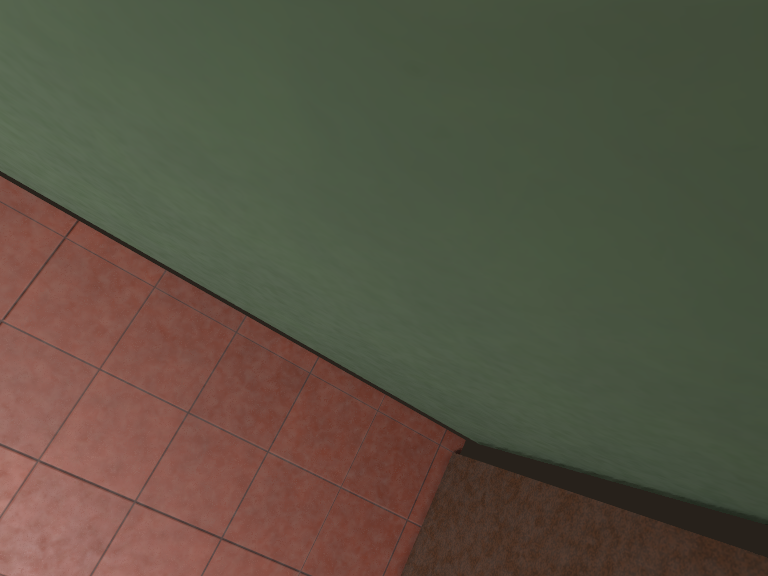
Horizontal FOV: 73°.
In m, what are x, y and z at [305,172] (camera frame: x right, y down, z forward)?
(-0.140, -0.206, 0.925)

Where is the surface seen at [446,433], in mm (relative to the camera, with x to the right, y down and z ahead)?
(372, 865, 3086)

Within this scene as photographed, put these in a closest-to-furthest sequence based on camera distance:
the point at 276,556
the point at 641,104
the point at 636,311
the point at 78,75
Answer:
the point at 641,104 < the point at 636,311 < the point at 78,75 < the point at 276,556

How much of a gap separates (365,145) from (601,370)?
729 mm

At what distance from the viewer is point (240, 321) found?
2.69m

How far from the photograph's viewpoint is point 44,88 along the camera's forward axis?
1.15m

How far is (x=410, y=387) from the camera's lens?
2.47 meters

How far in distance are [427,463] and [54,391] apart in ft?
6.38

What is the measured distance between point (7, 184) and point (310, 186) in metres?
2.12

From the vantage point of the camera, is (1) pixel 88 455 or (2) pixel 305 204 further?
(1) pixel 88 455

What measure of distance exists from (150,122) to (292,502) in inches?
86.16

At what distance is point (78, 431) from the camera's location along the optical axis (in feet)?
7.73

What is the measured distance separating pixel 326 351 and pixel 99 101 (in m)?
1.78

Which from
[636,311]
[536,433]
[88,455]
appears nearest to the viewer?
[636,311]

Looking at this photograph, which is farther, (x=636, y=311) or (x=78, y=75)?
(x=78, y=75)

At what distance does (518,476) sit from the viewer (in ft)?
8.24

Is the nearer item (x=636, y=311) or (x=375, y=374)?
(x=636, y=311)

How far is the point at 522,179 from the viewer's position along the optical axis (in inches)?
25.85

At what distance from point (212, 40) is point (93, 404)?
7.231 feet

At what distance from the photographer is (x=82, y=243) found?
2452mm

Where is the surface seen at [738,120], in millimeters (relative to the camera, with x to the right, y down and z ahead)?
(305, -144, 446)

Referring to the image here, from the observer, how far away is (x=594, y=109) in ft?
1.66

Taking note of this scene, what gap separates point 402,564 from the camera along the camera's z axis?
9.462 feet
